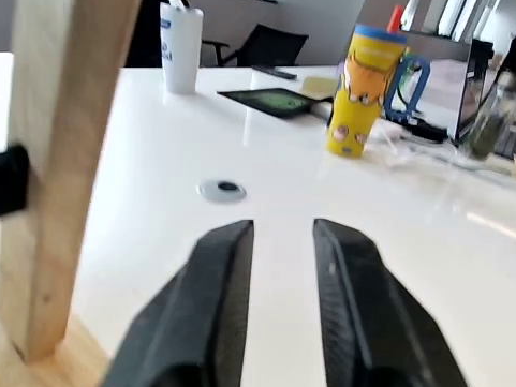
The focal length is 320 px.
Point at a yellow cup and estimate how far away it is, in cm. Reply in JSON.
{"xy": [374, 51], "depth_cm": 48.6}
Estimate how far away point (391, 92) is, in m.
0.53
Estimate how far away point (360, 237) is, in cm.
8.0
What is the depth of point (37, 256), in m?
0.11
